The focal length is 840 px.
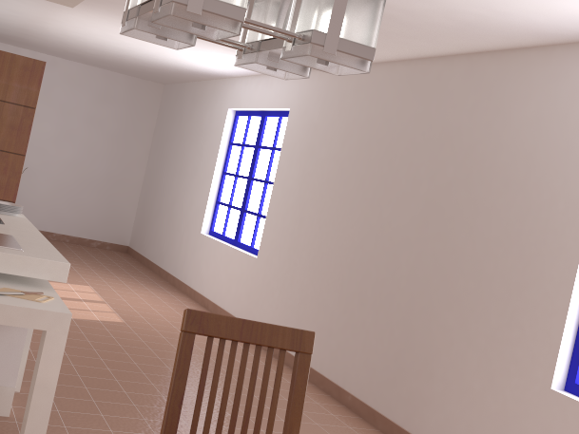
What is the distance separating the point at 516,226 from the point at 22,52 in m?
8.48

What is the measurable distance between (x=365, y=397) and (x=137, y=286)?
4.13 metres

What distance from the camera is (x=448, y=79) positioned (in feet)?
18.3

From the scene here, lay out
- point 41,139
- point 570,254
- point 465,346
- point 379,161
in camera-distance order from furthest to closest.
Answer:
1. point 41,139
2. point 379,161
3. point 465,346
4. point 570,254

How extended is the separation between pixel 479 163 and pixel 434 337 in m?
1.09

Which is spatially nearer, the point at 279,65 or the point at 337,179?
the point at 279,65

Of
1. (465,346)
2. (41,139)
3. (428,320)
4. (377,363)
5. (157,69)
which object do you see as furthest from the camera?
(41,139)

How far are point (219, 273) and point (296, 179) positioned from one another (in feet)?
5.73

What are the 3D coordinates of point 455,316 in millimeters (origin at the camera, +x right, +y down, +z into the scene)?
(984, 590, 5051)

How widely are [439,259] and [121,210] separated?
7.57 meters

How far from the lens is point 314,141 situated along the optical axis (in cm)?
724

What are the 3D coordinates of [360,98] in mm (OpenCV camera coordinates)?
(560, -935, 6626)

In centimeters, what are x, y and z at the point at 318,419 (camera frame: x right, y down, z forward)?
(18, 129, 545)

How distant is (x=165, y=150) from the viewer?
1137 centimetres

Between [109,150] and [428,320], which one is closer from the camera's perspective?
[428,320]

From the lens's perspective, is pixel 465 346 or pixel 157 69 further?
pixel 157 69

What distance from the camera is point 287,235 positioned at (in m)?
7.37

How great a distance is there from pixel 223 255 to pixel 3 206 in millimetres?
3177

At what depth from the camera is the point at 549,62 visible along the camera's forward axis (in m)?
4.72

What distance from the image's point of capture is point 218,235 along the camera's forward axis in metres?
9.20

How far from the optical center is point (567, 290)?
14.1 ft

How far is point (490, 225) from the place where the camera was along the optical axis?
492 cm

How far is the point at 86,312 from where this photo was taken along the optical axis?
7146mm
